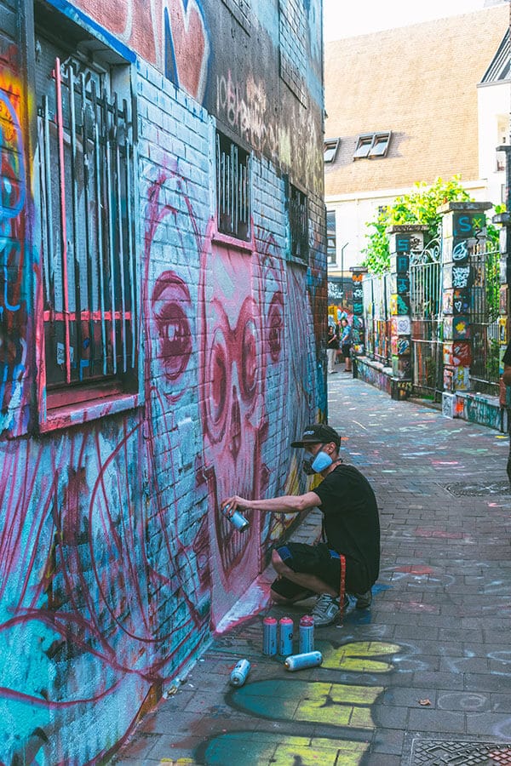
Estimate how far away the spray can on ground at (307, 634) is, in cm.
500.4
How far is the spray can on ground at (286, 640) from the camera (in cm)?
505.1
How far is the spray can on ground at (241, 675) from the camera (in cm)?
462.1
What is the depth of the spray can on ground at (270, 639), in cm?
507.0
